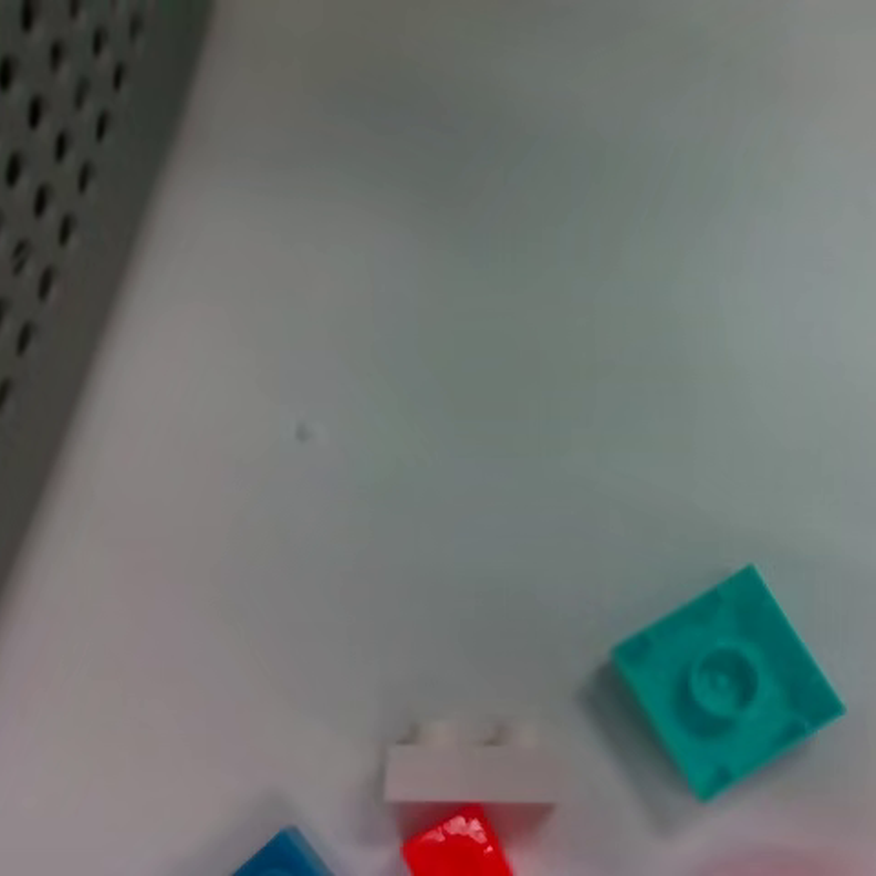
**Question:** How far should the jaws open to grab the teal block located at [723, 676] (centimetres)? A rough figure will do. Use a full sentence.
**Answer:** The teal block located at [723, 676] has a width of 3 centimetres.

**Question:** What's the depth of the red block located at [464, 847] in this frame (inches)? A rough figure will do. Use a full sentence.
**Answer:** The camera is separated from the red block located at [464, 847] by 8 inches.

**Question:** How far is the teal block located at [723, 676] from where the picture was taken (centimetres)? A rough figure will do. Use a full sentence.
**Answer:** Seen from the camera, the teal block located at [723, 676] lies at a depth of 21 centimetres.

